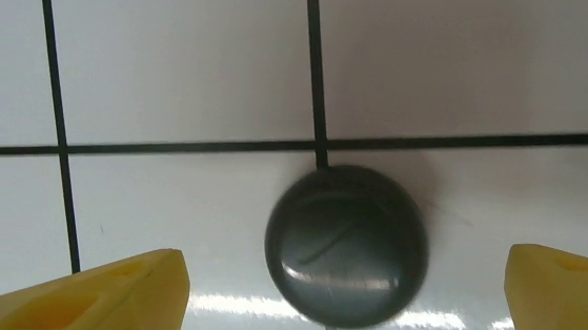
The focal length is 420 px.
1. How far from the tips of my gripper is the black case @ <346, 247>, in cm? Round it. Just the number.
3
